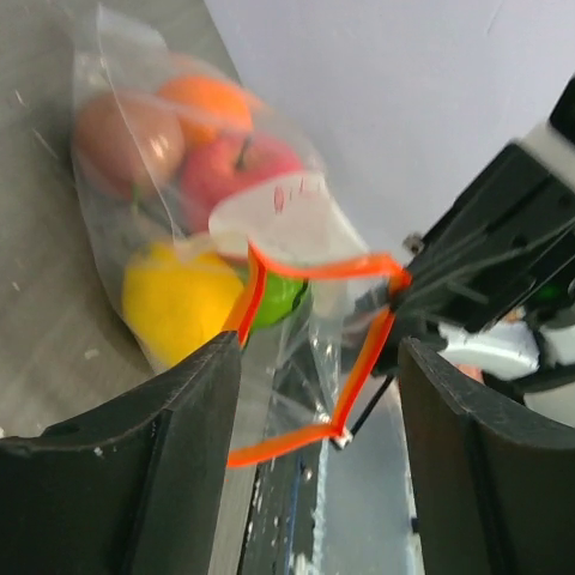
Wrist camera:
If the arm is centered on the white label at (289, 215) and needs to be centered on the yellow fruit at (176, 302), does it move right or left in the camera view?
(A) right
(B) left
(B) left
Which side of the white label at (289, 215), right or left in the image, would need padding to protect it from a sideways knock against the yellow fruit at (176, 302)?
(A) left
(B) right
(A) left
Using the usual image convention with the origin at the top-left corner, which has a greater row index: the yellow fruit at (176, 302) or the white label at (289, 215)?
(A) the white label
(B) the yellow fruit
(B) the yellow fruit
